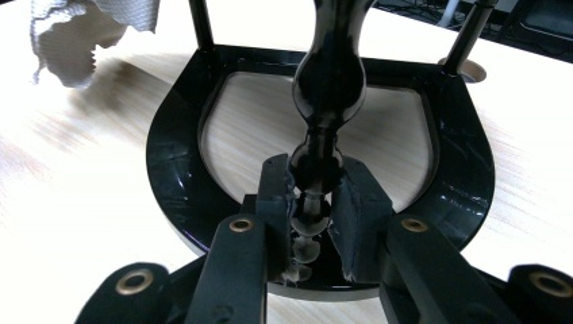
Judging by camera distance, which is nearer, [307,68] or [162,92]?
[307,68]

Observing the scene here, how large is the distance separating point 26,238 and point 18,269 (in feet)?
0.068

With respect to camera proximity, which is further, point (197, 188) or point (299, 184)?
point (197, 188)

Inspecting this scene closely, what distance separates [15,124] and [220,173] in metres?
0.192

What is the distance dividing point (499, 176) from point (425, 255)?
21.1 cm

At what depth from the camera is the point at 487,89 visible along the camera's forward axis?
29.3cm

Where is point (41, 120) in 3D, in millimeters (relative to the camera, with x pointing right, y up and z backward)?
(-214, 37, -255)

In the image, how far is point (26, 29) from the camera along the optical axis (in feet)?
1.174

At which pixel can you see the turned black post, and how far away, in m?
(325, 101), 0.074 m

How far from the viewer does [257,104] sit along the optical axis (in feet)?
0.887

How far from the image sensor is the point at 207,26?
0.280 metres

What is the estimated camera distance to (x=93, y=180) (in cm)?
21.6

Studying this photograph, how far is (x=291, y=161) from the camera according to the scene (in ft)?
0.313

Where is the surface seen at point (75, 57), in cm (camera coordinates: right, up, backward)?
(-17.4, 8.7, -24.0)

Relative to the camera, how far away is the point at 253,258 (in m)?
0.063

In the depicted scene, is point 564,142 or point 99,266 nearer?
point 99,266

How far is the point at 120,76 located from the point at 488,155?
0.342 metres

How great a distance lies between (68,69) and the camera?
0.239 meters
